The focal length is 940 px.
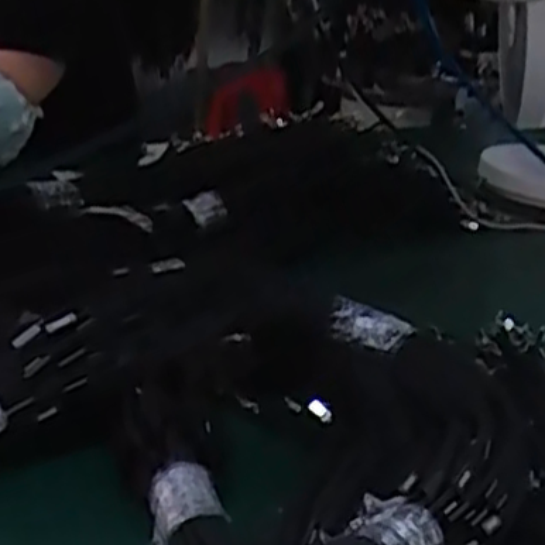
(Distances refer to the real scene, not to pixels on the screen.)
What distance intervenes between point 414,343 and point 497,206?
0.51 meters

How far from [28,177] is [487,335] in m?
0.40

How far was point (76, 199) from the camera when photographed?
84.6 cm

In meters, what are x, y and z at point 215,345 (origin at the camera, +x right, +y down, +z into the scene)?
(-0.039, 0.050, 0.643)

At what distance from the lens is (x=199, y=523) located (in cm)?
47.0

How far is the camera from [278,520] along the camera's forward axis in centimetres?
48.5

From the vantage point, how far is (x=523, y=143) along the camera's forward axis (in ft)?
3.70

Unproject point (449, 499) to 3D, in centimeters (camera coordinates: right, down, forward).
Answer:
(8.0, 10.2, 41.5)

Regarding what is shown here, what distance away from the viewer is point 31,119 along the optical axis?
42.96 inches

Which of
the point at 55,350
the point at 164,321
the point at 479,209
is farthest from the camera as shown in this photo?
the point at 479,209

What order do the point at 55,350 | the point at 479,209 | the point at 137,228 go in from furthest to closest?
the point at 479,209 > the point at 137,228 > the point at 55,350

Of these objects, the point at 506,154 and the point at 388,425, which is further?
the point at 506,154

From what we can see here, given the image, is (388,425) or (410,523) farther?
(388,425)

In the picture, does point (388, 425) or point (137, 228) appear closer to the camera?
point (388, 425)

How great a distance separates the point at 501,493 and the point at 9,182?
47.9cm

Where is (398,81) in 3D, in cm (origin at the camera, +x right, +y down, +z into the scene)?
(23.3, -35.2, 174.7)

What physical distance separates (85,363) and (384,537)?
9.44 inches

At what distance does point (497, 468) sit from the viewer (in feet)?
1.49

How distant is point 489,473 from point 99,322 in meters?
0.26

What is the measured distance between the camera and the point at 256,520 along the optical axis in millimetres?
488

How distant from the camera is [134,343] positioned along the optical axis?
0.58 metres

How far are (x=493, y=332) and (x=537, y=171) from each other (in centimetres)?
43.6

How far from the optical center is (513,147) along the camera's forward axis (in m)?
1.15
